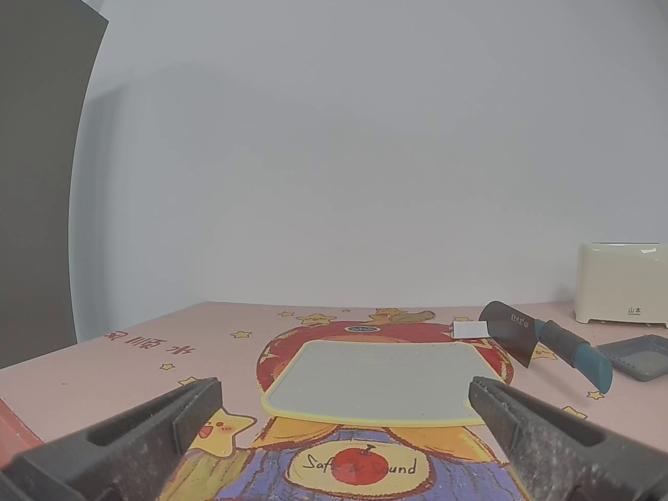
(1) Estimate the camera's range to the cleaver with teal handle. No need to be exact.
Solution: 31 cm
